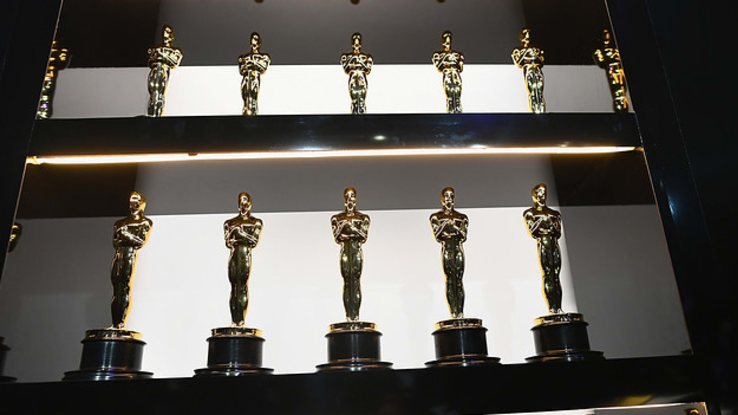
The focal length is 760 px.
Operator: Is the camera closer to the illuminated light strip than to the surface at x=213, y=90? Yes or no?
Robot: yes
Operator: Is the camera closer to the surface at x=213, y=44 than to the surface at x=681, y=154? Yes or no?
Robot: no
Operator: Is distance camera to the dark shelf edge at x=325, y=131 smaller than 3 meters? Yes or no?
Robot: yes
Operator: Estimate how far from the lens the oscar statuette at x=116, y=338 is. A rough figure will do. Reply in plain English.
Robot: The oscar statuette at x=116, y=338 is at a depth of 1.4 meters.
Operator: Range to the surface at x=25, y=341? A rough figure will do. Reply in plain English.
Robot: The distance from the camera to the surface at x=25, y=341 is 1.5 meters.
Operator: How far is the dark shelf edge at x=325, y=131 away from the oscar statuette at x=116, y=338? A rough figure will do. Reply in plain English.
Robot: The distance from the dark shelf edge at x=325, y=131 to the oscar statuette at x=116, y=338 is 0.5 meters.
